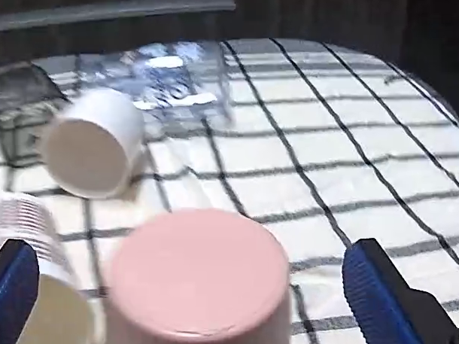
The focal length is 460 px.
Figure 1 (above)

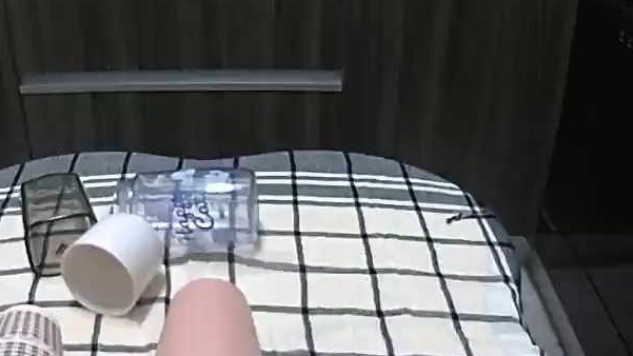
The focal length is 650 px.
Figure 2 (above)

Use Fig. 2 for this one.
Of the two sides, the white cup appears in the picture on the left.
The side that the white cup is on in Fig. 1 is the left.
